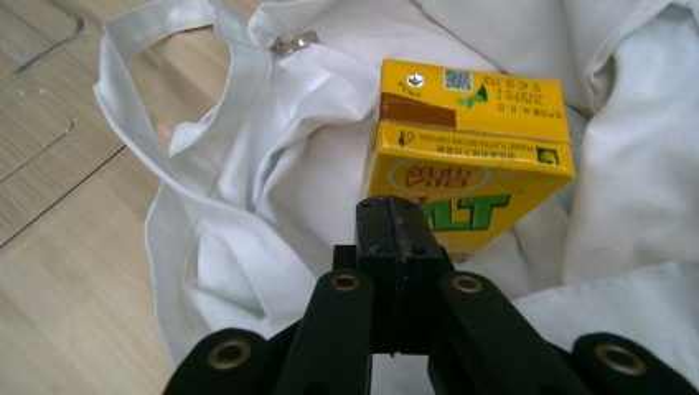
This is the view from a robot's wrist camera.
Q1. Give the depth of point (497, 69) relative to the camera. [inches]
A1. 8.8

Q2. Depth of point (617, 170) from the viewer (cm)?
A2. 14.4

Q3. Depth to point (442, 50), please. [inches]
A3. 8.7

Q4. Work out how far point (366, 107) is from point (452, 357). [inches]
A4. 6.4

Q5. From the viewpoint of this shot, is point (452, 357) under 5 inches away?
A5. Yes

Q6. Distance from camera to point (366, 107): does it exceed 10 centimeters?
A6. Yes

